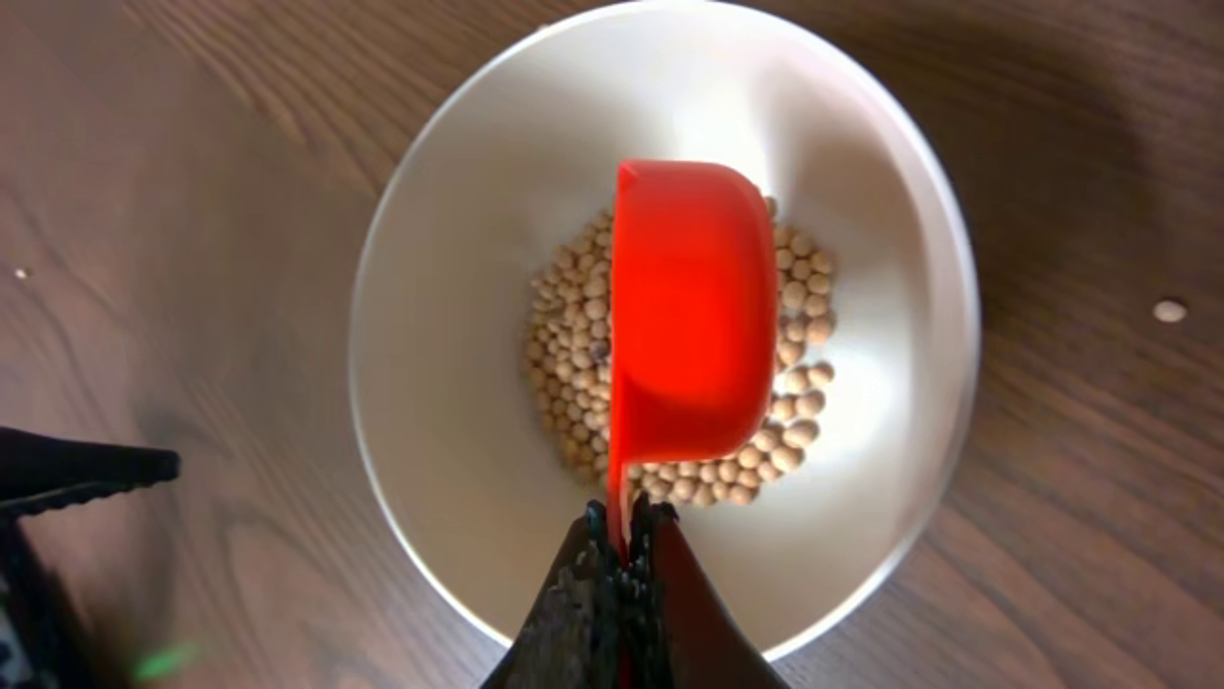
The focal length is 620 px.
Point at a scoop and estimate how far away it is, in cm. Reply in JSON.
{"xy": [695, 268], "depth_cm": 9.4}
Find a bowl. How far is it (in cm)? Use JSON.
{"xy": [653, 79], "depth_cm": 17.4}
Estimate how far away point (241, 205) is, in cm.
38.7
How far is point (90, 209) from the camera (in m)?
0.470
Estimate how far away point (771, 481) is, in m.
0.191
